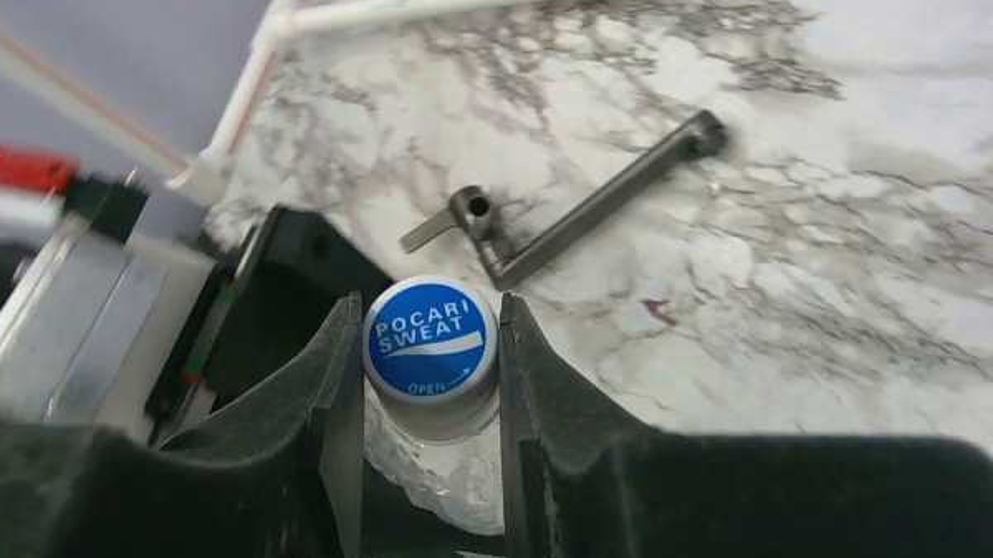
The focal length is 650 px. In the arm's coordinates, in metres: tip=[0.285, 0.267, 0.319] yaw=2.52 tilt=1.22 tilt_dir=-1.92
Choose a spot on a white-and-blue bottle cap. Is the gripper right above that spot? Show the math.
White-and-blue bottle cap: at (426, 338)
Spot straight below the gripper: (762, 364)
Error right in the image ~ 0.011 m, ignoring height (the point only appears left of the landing spot because of the viewpoint)
Error up in the image ~ -0.008 m, ignoring height (the point only appears above the landing spot because of the viewpoint)
Image right, in the arm's axes = (cos(yaw), sin(yaw)) = (cos(2.52), sin(2.52)) = (-0.813, 0.582)
Image up, in the arm's axes = (-sin(yaw), cos(yaw)) = (-0.582, -0.813)
Move = error right * image right + error up * image up = 0.011 * (-0.813, 0.582) + (-0.008) * (-0.582, -0.813) = (-0.004, 0.013) m
Goal = tip + move = (0.285, 0.267) + (-0.004, 0.013) = (0.281, 0.280) m
Length of the move = sqrt((-0.004)**2 + 0.013**2) = 0.014 m
Lined up (within 0.02 m)? 0.014 < 0.02, so yes
